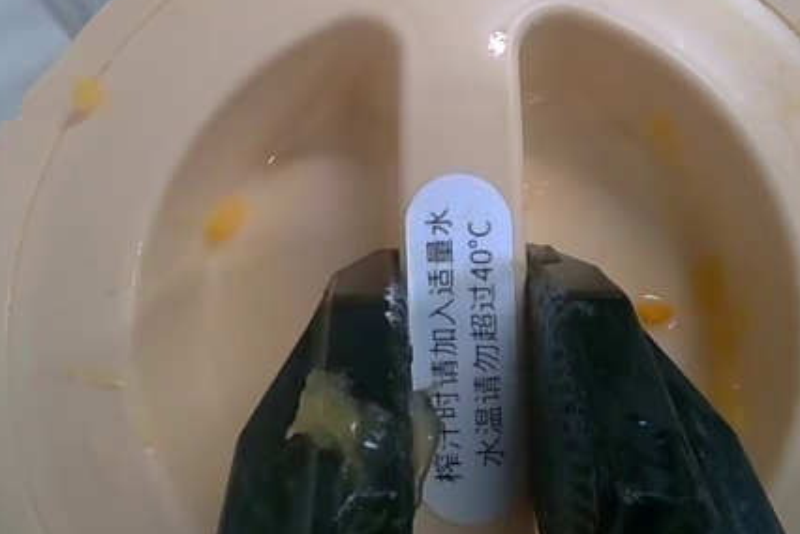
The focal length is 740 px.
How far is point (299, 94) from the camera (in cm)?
11.1
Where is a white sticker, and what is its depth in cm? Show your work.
Location: (457, 343)
Opposite edges: (455, 175), (476, 522)
Apparent span = sqrt((476 - 455)^2 + (522 - 175)^2) = 348 px
Actual span: about 4.1 cm
Depth = focal length * actual span / apparent span = 740 * 4.1 / 348 = 8.7 cm
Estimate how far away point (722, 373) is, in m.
0.103
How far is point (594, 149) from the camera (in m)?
0.116
